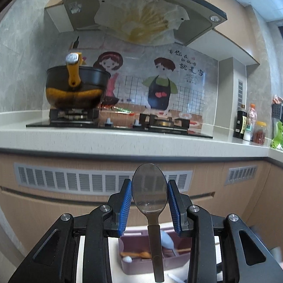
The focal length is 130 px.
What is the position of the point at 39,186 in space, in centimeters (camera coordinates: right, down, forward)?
(-31.9, 13.3, 30.8)

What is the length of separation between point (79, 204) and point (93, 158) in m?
0.174

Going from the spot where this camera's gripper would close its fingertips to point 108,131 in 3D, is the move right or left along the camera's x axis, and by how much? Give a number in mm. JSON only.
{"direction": "left", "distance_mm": 85}

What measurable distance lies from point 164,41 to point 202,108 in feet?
1.988

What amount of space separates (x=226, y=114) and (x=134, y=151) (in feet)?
3.094

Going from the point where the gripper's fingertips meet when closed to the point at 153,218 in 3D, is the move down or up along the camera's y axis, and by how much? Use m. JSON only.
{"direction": "down", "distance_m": 0.032}

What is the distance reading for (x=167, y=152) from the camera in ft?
1.143

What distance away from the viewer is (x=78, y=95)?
17.47 inches

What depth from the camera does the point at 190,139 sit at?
0.355 meters

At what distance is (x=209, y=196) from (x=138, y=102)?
716 millimetres

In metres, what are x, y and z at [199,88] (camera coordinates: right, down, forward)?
(0.462, -0.437, 0.956)

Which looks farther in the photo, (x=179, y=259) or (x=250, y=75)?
(x=250, y=75)

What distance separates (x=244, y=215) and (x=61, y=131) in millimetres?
1073

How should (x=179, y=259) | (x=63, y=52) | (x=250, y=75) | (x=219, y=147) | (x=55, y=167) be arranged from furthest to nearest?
(x=250, y=75) → (x=63, y=52) → (x=219, y=147) → (x=55, y=167) → (x=179, y=259)

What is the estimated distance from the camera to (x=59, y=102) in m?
0.441

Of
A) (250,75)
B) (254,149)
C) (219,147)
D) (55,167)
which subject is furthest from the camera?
(250,75)

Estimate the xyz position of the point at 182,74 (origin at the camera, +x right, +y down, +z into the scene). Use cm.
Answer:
(30.5, -52.3, 90.2)

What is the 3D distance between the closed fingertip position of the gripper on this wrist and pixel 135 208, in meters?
0.321

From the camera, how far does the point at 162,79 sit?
884mm

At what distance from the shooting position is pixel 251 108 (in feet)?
2.469

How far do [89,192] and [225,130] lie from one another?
1028mm

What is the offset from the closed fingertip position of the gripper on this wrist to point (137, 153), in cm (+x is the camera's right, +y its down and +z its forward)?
(-1.7, -1.1, 20.2)

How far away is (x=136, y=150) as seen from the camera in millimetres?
329

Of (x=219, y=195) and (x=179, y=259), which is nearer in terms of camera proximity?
(x=179, y=259)

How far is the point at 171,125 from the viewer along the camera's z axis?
63.4 cm

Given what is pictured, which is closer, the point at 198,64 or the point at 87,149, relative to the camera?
the point at 87,149

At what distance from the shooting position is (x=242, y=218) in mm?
602
